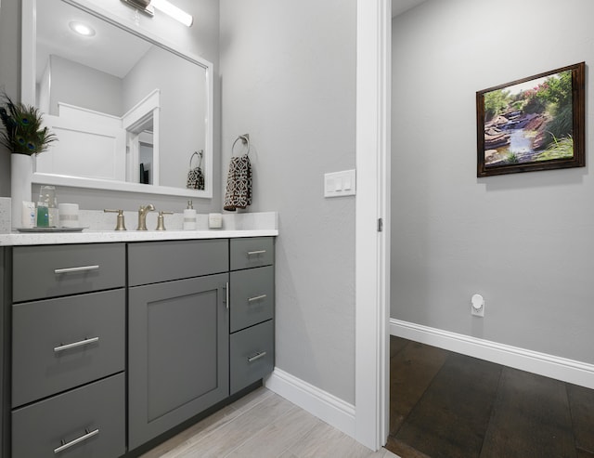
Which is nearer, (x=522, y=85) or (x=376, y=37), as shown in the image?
(x=376, y=37)

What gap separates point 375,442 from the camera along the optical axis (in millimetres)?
1146

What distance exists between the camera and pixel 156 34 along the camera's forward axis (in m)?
1.61

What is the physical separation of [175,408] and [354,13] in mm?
1800

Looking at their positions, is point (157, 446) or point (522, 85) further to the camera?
point (522, 85)

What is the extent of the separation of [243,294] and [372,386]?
691 mm

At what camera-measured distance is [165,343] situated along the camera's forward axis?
3.62 feet

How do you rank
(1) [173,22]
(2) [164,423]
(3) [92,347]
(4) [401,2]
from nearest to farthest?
(3) [92,347] → (2) [164,423] → (1) [173,22] → (4) [401,2]

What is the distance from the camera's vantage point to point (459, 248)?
2006 millimetres

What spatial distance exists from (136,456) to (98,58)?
5.93 ft

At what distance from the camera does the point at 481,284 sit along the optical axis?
192cm

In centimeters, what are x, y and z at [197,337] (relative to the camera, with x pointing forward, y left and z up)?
(120, 42, -46)

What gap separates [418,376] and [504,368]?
0.58 meters

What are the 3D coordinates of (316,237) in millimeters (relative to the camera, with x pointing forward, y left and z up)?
(1388, -93, -41)

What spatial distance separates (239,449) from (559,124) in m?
2.33

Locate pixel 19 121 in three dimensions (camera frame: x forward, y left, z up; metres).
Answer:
(1.12, 1.09, 0.42)

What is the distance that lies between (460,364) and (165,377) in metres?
1.73

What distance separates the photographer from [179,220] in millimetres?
1691

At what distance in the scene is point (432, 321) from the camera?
83.6 inches

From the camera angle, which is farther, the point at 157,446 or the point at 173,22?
the point at 173,22

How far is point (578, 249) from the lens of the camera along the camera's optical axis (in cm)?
159

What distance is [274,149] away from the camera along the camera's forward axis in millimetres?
1578

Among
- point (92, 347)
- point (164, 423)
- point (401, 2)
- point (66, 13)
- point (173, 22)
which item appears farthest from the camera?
point (401, 2)
